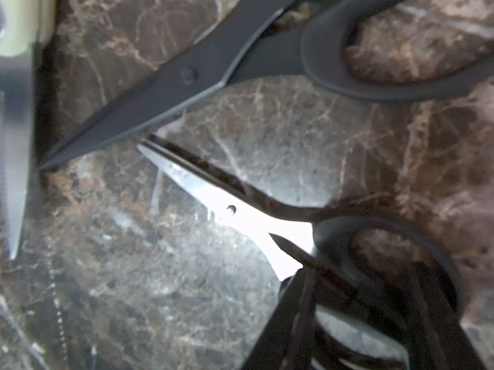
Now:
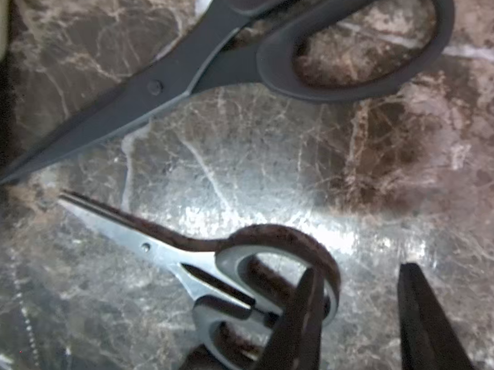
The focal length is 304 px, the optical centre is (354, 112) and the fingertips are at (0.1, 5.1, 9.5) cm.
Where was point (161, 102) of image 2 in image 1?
[194, 92]
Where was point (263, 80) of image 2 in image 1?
[307, 72]
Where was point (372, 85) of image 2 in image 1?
[437, 84]
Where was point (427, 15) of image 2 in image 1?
out of view
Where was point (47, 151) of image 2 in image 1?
[81, 138]
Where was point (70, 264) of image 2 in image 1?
[99, 260]
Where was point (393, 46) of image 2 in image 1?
[466, 36]
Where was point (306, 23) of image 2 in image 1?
[360, 4]
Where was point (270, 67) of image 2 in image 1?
[315, 57]
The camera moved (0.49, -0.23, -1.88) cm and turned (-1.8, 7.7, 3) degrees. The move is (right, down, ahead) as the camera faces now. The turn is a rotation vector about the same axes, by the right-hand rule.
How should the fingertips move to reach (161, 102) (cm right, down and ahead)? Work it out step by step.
Match in image 1: (194, 92)
Lens distortion: small
Without the rotation = (194, 92) rotated by (1.8, -7.7, -3) degrees = (136, 91)
Parallax in x = 136 − 161 = -25 px
Pixels from centre = 136 − 354 = -218 px
Depth = (focal length × move right − pixels from centre × move ahead) ÷ parallax = (304 × 0.49 − (-218) × (-1.88)) ÷ (-25) = (148.96 − 409.84) ÷ (-25) = -260.88 ÷ (-25) = 10.4 cm
Right of the camera = (x − centre x) × depth ÷ focal length = (161 − 354) × 10.4 ÷ 304 = -6.6 cm
Down from the camera = (y − centre y) × depth ÷ focal length = (102 − 112) × 10.4 ÷ 304 = -0.3 cm
Offset = (right, down, depth) − fingertips = (-6.6, -0.3, 10.4) − (0.1, 5.1, 9.5) = (-6.7, -5.4, 0.9) cm
Is that point where the fingertips would close? no
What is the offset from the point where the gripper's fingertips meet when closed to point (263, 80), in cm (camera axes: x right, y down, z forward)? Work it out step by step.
Match in image 1: (307, 72)
Lens distortion: small
Without the rotation = (307, 72) rotated by (1.8, -7.7, -3) degrees = (261, 65)
Parallax in y = 65 − 80 = -15 px
Pixels from centre = 65 − 112 = -47 px
Depth = (focal length × move down − pixels from centre × move ahead) ÷ parallax = (304 × (-0.23) − (-47) × (-1.88)) ÷ (-15) = (-69.92 − 88.36) ÷ (-15) = -158.28 ÷ (-15) = 10.6 cm
Right of the camera = (x − centre x) × depth ÷ focal length = (263 − 354) × 10.6 ÷ 304 = -3.2 cm
Down from the camera = (y − centre y) × depth ÷ focal length = (80 − 112) × 10.6 ÷ 304 = -1.1 cm
Offset = (right, down, depth) − fingertips = (-3.2, -1.1, 10.6) − (0.1, 5.1, 9.5) = (-3.3, -6.2, 1.1) cm
Is that point where the fingertips would close? no
